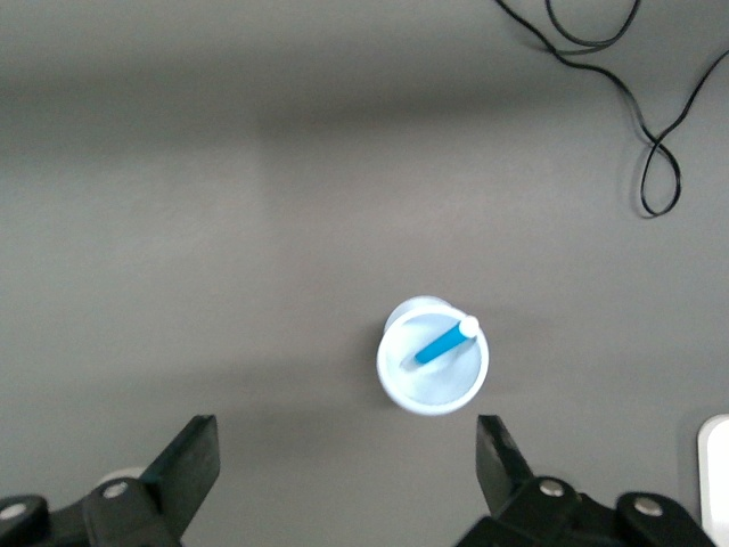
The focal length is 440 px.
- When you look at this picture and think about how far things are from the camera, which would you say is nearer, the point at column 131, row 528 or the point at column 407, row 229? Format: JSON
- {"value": "point at column 131, row 528"}
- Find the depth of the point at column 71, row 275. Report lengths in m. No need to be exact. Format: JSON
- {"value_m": 0.46}
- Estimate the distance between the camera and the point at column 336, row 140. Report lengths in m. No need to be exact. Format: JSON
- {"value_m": 0.45}
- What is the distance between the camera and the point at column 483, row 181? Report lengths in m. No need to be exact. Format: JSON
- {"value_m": 0.45}
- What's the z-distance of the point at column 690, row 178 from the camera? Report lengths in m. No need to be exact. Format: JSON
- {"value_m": 0.45}
